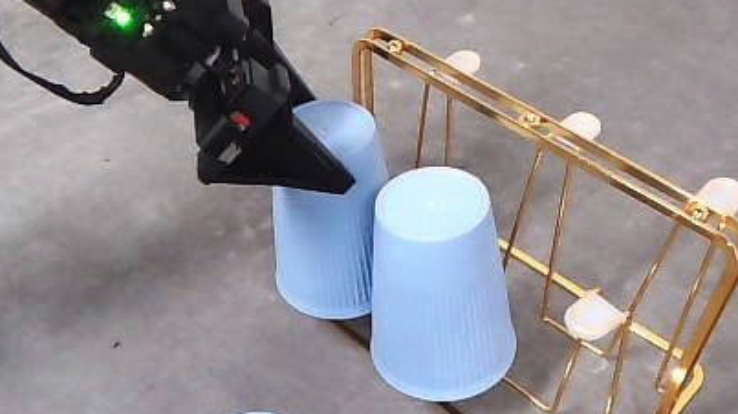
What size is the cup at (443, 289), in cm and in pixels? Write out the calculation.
True span: about 12.5 cm
Opposite edges: (443, 167), (443, 400)
Span in pixels = 400 - 167 = 233 px
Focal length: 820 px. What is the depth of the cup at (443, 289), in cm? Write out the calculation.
Depth = focal length * true span / span in pixels = 820 * 12.5 / 233 = 44.0 cm
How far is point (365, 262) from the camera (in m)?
0.466
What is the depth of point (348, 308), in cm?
48.5
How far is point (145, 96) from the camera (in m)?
0.698
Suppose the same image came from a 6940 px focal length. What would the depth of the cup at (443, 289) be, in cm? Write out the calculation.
Depth = focal length * true span / span in pixels = 6940 * 12.5 / 233 = 372.3 cm
